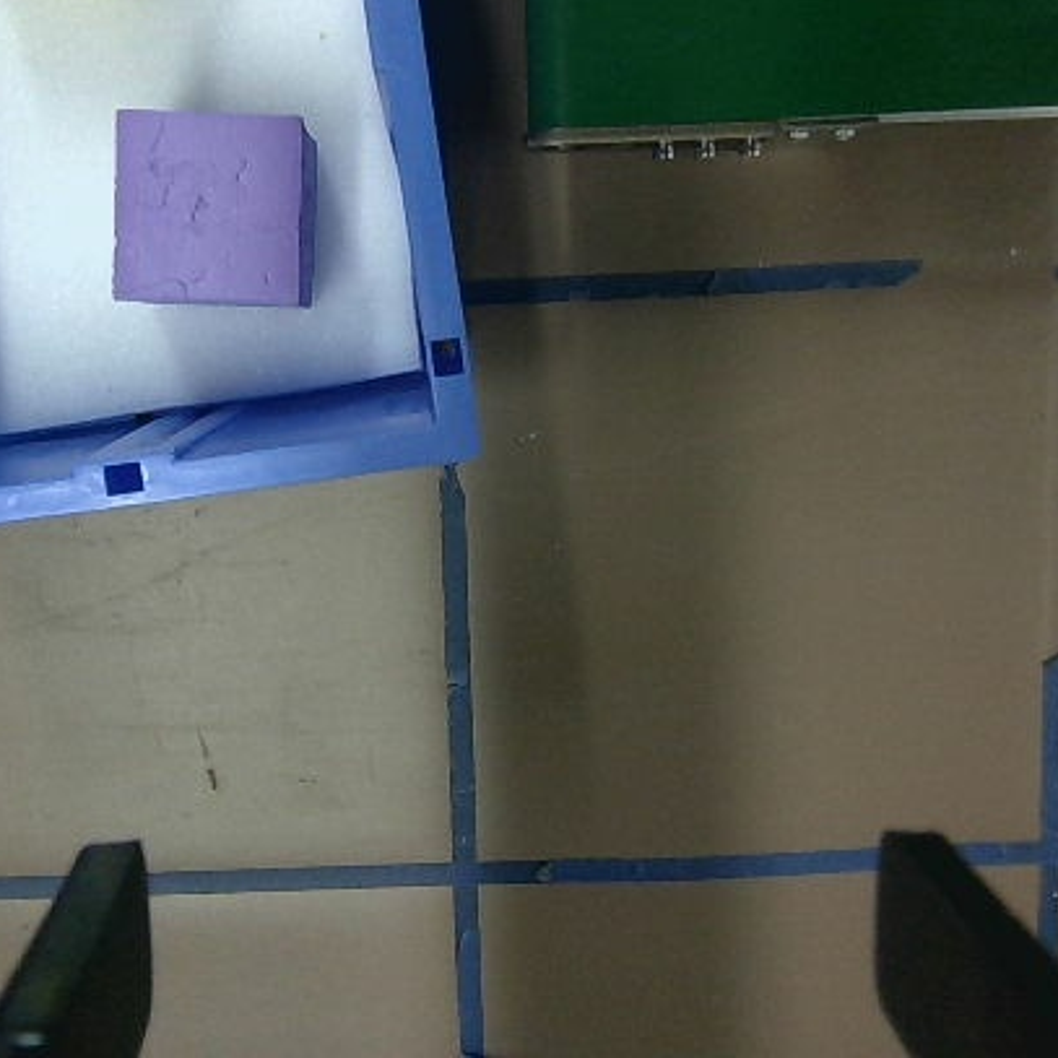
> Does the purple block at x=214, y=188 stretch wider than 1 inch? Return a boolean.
true
